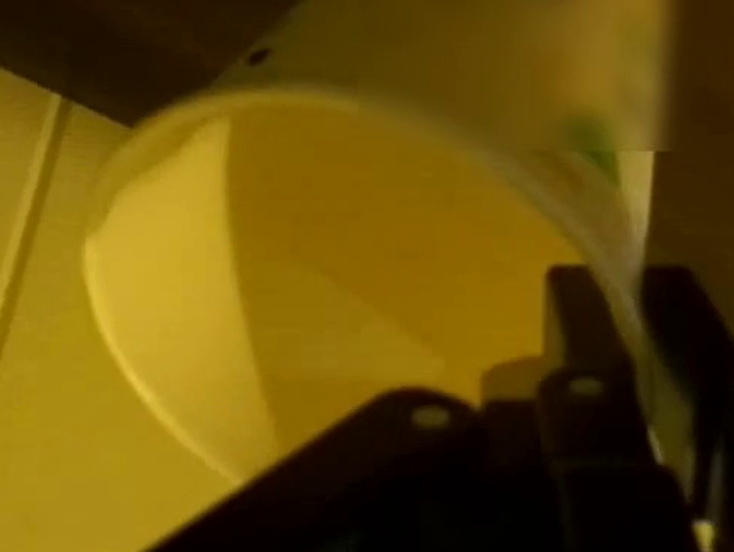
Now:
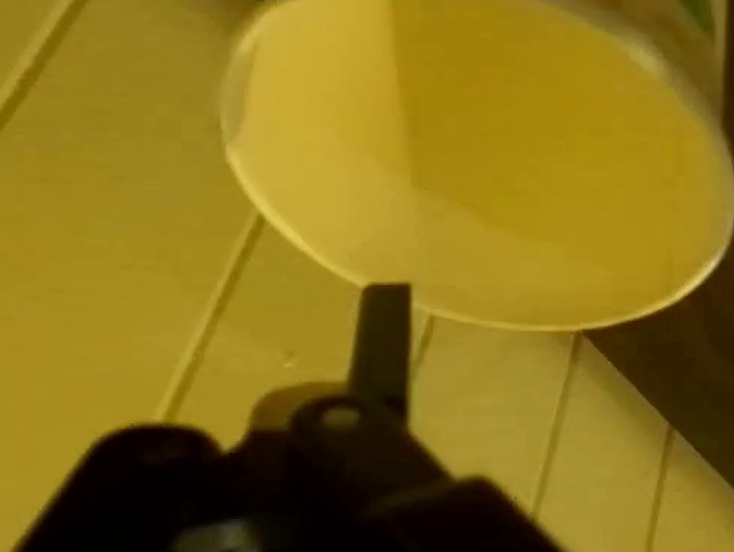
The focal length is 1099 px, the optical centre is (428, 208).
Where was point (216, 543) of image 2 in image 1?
on the gripper
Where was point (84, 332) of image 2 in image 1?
[131, 533]
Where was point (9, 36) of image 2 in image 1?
out of view
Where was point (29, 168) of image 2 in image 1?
[32, 400]
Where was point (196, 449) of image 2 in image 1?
on the gripper
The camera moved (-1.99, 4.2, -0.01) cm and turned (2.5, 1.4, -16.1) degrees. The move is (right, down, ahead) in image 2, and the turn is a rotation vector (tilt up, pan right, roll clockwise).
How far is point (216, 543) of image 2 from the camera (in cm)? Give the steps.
Same point in image 1: it moves with the camera, so can't triangulate
Depth ~ 10.6 cm
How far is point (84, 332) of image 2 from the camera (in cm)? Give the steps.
Same point in image 1: (131, 533)
Lens distortion: small
With the camera's turn undone = (131, 533) rotated by (-2.5, -1.4, 16.1) degrees = (11, 487)
Shift in y = 487 - 332 = 155 px
Pixels from centre = 487 - 208 = 279 px
Depth = (focal length * move down - pixels from centre * move ahead) / shift = (1099 * 4.2 - 279 * (-0.01)) / 155 = (4615.8 - (-2.79)) / 155 = 4618.59 / 155 = 29.8 cm
